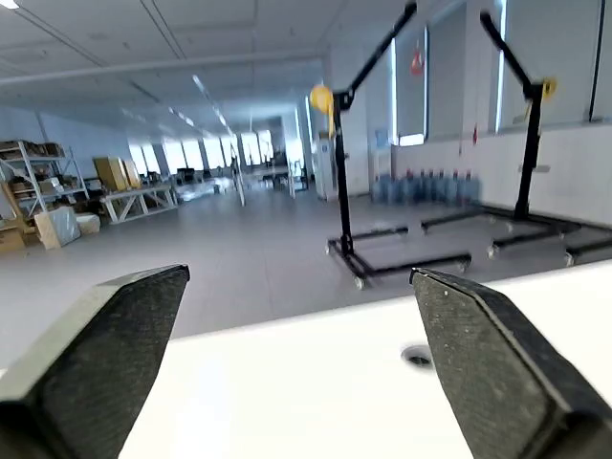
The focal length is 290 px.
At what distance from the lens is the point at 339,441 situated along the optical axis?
26.9 cm

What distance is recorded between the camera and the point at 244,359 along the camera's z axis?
0.392 metres

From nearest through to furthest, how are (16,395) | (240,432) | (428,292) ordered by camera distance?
(16,395) < (428,292) < (240,432)

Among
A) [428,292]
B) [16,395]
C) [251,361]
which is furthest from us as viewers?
[251,361]

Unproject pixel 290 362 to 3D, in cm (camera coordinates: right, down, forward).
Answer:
(-2.1, 14.7, 37.5)

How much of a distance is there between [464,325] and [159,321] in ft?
0.257

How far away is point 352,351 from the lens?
380 millimetres

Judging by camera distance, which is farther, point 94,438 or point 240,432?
point 240,432

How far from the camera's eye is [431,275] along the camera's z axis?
0.277 ft

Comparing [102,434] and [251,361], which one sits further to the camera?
[251,361]

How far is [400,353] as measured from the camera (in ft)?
1.197

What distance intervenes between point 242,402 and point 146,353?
0.956ft

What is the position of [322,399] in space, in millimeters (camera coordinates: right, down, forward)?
(18, 163, 316)

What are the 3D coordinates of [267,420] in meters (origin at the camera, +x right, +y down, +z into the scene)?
(-0.040, 0.176, 0.299)

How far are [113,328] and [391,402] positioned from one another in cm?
30.5

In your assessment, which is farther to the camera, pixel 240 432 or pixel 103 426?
pixel 240 432

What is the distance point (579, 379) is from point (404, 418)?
0.916 ft

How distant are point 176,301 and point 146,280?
0.017m

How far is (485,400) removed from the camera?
61 mm

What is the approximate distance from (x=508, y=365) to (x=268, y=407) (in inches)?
12.15

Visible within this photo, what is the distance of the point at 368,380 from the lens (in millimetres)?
332

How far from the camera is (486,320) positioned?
0.201ft

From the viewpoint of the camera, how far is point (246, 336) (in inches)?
17.36
